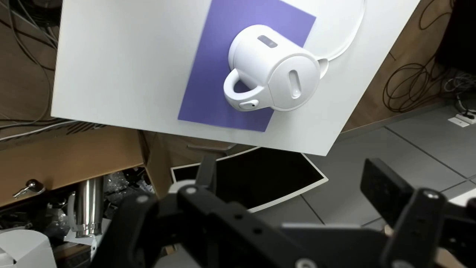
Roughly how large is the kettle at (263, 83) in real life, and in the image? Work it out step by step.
Real size ≈ 15.4 cm
Edge pixels: (249, 111), (288, 39)
Size in pixels = √((288 − 249)² + (111 − 39)²) = 82 px
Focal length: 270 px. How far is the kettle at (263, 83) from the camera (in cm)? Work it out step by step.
Distance from the camera = focal length × real size ÷ size in pixels = 270 × 15.4 ÷ 82 = 50.7 cm
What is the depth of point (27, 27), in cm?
105.5
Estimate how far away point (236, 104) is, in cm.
52.2
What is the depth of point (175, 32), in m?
0.555
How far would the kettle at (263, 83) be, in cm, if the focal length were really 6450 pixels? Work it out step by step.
Distance from the camera = focal length × real size ÷ size in pixels = 6450 × 15.4 ÷ 82 = 1211.3 cm
